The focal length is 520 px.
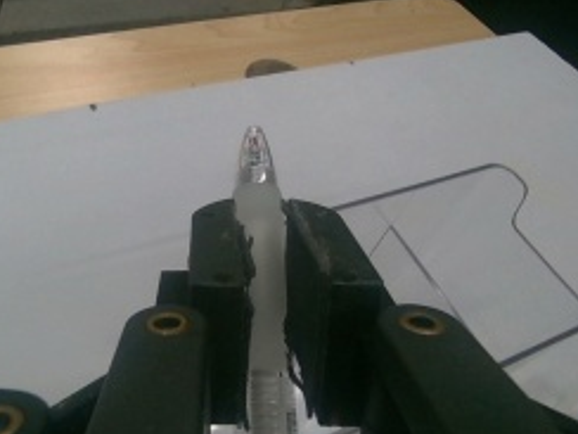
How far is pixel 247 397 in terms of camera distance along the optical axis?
0.09 metres

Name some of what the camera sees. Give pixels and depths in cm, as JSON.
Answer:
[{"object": "translucent pen", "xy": [259, 207], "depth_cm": 10.2}]

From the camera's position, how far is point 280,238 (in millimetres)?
101

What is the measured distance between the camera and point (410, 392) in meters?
0.07

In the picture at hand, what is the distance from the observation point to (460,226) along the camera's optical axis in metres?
0.33

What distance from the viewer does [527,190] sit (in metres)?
0.37

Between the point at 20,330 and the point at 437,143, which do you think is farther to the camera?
the point at 437,143

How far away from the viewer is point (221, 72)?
0.40m

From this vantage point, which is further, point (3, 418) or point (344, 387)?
point (344, 387)

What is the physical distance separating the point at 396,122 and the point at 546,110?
0.446 ft

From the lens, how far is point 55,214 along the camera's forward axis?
0.835 ft

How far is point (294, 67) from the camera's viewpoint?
0.42 metres

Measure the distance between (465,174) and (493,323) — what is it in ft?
0.37

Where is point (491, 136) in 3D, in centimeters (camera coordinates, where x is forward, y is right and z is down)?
(39.4, 14.1, -5.7)

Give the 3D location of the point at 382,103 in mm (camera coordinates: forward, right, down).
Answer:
(386, 65, -81)

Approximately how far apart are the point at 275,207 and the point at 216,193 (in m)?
0.19

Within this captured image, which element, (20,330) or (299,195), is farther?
(299,195)

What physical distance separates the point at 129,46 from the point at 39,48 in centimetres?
6.7
